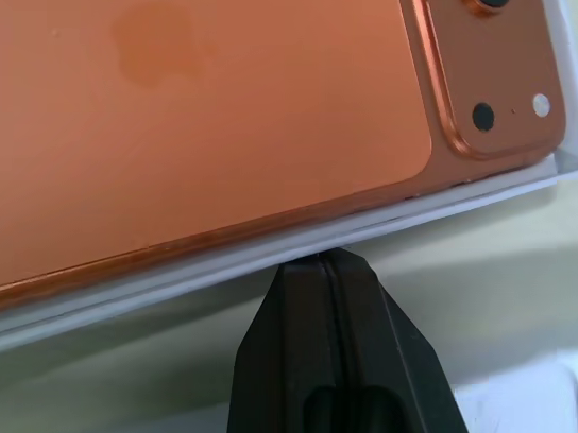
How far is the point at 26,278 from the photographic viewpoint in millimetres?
66

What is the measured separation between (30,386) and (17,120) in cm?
5.4

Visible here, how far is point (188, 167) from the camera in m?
0.07

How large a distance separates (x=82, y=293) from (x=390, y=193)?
0.202ft

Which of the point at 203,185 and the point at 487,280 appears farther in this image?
the point at 487,280

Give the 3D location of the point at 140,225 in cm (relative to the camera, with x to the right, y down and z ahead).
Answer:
(-2.5, 0.2, 7.1)

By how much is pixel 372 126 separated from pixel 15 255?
0.07 metres

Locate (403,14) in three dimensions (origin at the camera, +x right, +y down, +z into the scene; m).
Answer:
(0.024, -0.043, 0.090)

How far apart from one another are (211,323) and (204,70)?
0.175 ft

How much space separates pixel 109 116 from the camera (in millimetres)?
72

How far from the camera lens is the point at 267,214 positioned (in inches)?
3.05

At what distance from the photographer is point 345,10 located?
8.6 centimetres

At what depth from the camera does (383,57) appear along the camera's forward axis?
88 mm

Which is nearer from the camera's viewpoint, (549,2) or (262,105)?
(262,105)

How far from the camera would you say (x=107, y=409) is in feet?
0.30

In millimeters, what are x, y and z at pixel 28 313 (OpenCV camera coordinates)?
(-44, 17, 69)

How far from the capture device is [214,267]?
7.9 centimetres

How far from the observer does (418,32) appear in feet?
0.30

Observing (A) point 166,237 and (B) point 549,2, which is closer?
(A) point 166,237

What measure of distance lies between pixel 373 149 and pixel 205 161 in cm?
3.4

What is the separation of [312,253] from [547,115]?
68 millimetres
